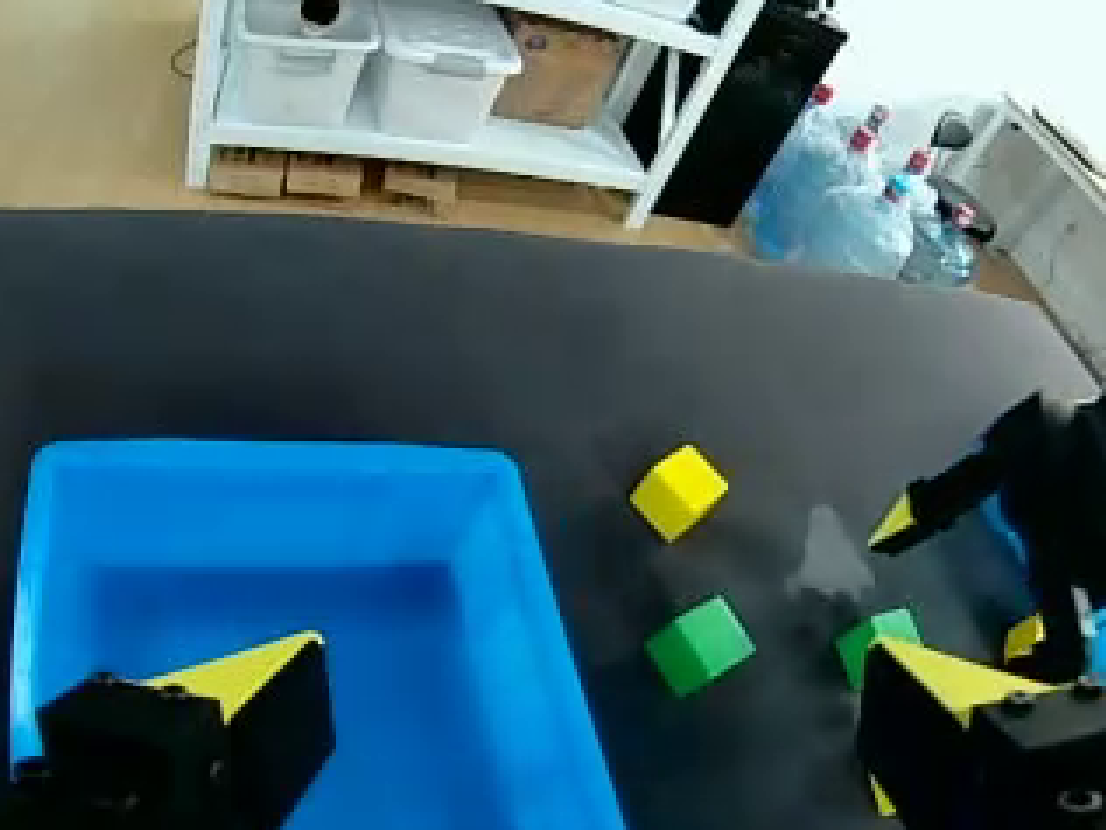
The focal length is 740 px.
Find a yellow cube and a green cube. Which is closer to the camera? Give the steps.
Yellow cube: at (680, 488), depth ≈ 34.8 cm
Green cube: at (705, 642), depth ≈ 29.4 cm
Depths: 29.4 < 34.8
Closer to the camera: green cube
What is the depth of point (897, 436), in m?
0.500
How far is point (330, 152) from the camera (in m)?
1.449
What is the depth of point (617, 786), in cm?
26.4
